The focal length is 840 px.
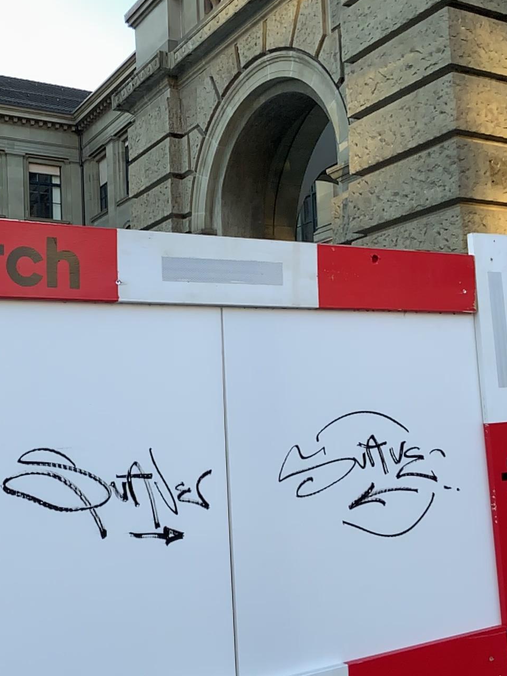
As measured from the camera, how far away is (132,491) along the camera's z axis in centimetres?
166

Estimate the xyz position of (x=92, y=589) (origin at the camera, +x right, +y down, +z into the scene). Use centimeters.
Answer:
(-31, 48, 159)

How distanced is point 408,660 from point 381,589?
6.8 inches

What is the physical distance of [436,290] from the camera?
2.14 meters

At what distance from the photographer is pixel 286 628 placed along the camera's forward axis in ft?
5.97

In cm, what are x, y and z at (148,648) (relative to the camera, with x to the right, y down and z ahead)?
(-21, 61, 164)

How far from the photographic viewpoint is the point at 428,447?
2.09 m

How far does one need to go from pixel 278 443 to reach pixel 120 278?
1.68 feet

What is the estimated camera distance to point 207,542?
1.74m

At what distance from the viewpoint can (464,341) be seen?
2200mm

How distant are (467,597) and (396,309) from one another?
734 millimetres

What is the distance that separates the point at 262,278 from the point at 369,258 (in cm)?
31

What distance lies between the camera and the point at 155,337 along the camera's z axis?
1.72 metres

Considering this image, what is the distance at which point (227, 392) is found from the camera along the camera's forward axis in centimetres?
180

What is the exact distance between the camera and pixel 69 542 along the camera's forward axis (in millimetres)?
1577

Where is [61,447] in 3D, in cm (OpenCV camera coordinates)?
(-37, 21, 159)
